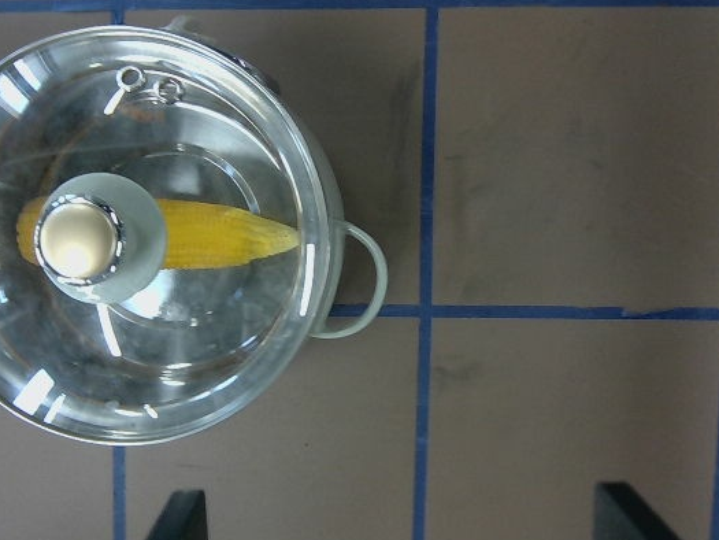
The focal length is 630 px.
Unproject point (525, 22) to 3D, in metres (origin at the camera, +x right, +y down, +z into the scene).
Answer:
(0.129, -0.193, 0.493)

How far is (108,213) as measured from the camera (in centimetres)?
32.5

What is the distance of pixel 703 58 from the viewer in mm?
496

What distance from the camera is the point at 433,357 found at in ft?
1.69

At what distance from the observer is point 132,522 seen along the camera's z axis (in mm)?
528

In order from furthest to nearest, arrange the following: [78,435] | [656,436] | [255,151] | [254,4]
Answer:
[656,436] → [254,4] → [255,151] → [78,435]

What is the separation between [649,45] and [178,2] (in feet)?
1.22

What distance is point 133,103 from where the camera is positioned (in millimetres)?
417

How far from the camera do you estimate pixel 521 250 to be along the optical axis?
50.9 centimetres

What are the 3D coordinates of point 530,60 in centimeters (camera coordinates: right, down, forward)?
(13.4, -16.4, 49.6)

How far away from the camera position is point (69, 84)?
39.8 centimetres

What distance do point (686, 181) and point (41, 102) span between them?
476 millimetres

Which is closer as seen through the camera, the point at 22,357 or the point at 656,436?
the point at 22,357

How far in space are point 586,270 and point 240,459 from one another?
32.2 centimetres

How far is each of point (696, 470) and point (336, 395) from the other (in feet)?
1.00

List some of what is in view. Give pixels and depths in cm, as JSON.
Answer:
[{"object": "lid", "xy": [181, 361], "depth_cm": 42.1}]

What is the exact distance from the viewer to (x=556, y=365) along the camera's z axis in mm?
517

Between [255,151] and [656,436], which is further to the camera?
[656,436]
